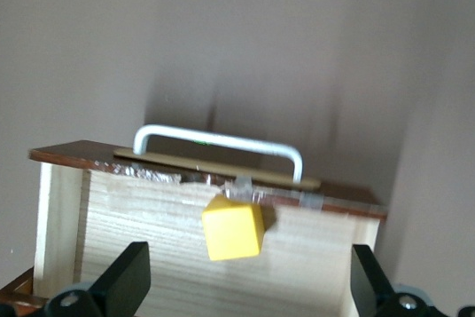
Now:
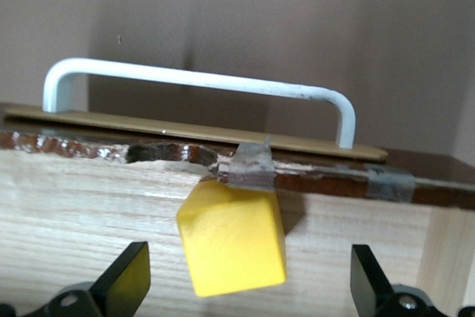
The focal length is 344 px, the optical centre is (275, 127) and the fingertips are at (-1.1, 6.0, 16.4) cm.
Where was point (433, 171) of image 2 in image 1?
[339, 196]
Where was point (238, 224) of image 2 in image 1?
[234, 221]
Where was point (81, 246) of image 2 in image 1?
[142, 231]
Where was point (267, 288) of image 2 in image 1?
[251, 262]
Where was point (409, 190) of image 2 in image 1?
[320, 205]
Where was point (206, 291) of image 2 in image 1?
[215, 257]
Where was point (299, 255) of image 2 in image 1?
[273, 244]
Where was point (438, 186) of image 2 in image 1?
[335, 203]
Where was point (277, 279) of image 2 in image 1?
[255, 252]
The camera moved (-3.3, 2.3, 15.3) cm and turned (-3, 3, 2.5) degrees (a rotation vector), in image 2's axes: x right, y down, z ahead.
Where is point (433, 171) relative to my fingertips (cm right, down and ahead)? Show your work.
Same point in image 1: (339, 196)
Lens distortion: small
Corrected for the turn = (339, 196) rotated by (3, -3, -2.5) degrees = (323, 175)
Parallax in x = 323 − 433 = -110 px
Pixels from centre = 323 − 275 = 48 px
Depth = (focal length × move right − pixels from centre × move ahead) ÷ parallax = (344 × (-3.3) − 48 × 15.3) ÷ (-110) = (-1135.2 − 734.4) ÷ (-110) = -1869.6 ÷ (-110) = 17.0 cm
Right of the camera = (x − centre x) × depth ÷ focal length = (433 − 275) × 17.0 ÷ 344 = 7.8 cm
Down from the camera = (y − centre y) × depth ÷ focal length = (171 − 127) × 17.0 ÷ 344 = 2.2 cm
Offset = (right, down, depth) − fingertips = (7.8, 2.2, 17.0) − (-1.1, 6.0, 16.4) = (8.9, -3.8, 0.6) cm
Between the fingers? no
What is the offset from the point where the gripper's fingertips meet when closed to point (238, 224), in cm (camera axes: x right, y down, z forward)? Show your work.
Same point in image 1: (234, 221)
Lens distortion: small, but the point shifts too little to triangulate reliably
Depth by eye ≈ 17.4 cm
Right of the camera = (x − centre x) × depth ÷ focal length = (238 − 275) × 17.4 ÷ 344 = -1.9 cm
Down from the camera = (y − centre y) × depth ÷ focal length = (224 − 127) × 17.4 ÷ 344 = 4.9 cm
Offset = (right, down, depth) − fingertips = (-1.9, 4.9, 17.4) − (-1.1, 6.0, 16.4) = (-0.8, -1.1, 1.0) cm
Between the fingers? maybe
